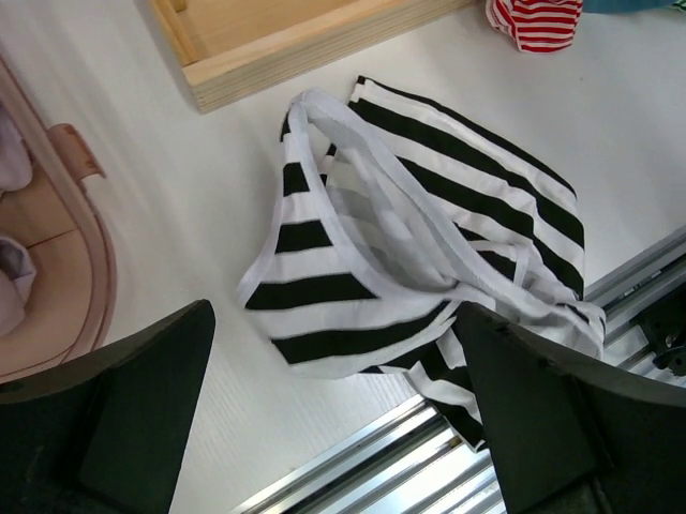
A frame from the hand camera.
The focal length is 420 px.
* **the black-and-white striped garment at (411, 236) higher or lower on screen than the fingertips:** Higher.
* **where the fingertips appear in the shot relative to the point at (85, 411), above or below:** Above.
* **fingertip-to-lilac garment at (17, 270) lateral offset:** Left 24 cm.
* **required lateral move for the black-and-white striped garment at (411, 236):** Right.
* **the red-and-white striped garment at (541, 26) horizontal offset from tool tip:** Right 19 cm.
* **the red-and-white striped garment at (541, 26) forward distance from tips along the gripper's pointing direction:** 36 cm.
